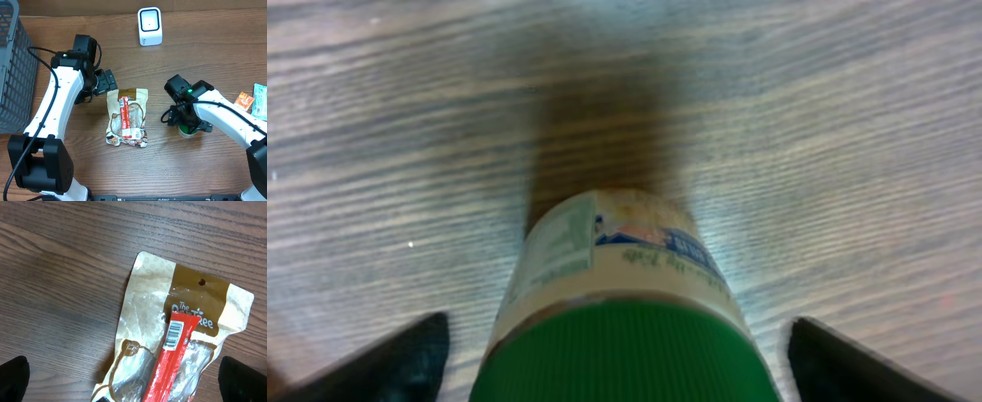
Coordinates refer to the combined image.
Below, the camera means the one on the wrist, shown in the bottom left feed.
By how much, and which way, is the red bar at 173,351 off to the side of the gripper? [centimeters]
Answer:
I'd say 5.8 cm to the right.
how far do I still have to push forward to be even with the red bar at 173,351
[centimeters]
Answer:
Around 8.3 cm forward.
